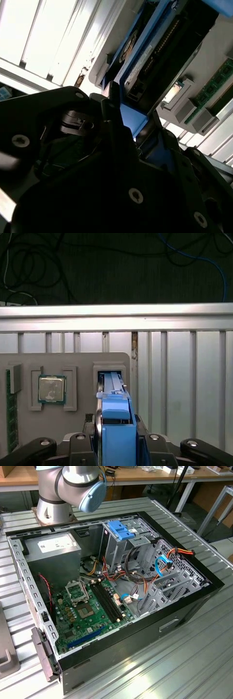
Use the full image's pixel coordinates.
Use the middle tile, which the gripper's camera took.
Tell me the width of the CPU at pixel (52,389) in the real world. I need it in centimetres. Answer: 3.6 cm.
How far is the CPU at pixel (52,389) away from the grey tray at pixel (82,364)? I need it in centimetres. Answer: 5.1 cm.
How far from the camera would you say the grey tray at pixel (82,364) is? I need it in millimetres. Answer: 279 mm.
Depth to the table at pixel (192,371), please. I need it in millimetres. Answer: 284 mm.
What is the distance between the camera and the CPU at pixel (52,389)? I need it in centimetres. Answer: 27.0 cm.
